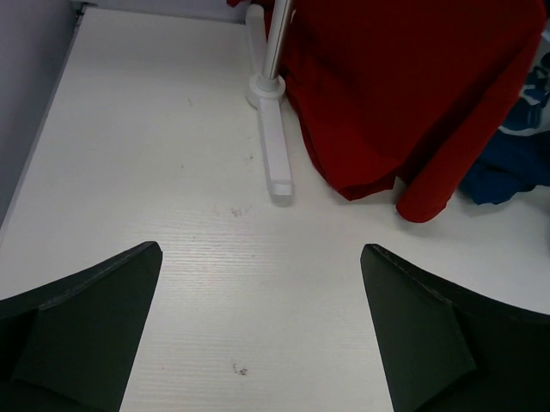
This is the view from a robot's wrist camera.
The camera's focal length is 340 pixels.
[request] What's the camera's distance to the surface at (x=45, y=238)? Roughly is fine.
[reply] about 395 mm
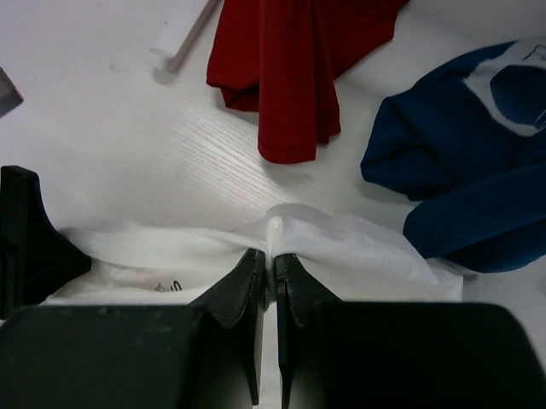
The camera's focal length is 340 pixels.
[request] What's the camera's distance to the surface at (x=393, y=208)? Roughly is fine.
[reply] about 354 mm
